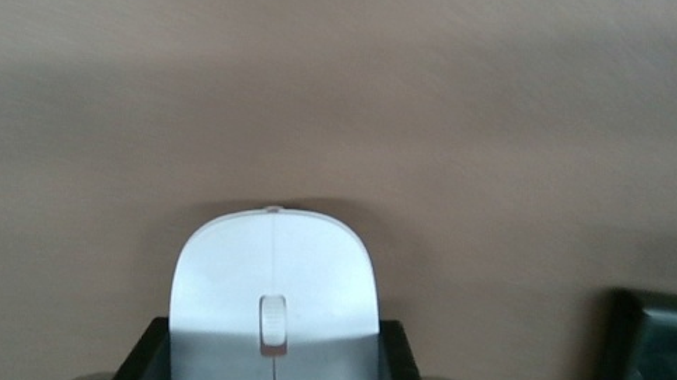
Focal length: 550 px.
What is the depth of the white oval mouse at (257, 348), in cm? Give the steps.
True size ≈ 5.5 cm
Opposite edges: (171, 350), (377, 347)
Size in pixels = √((377 − 171)² + (350 − 347)²) = 206 px
Depth = focal length × true size ÷ size in pixels = 550 × 5.5 ÷ 206 = 14.7 cm
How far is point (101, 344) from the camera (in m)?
0.18
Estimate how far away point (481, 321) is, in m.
0.17
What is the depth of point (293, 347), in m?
0.14
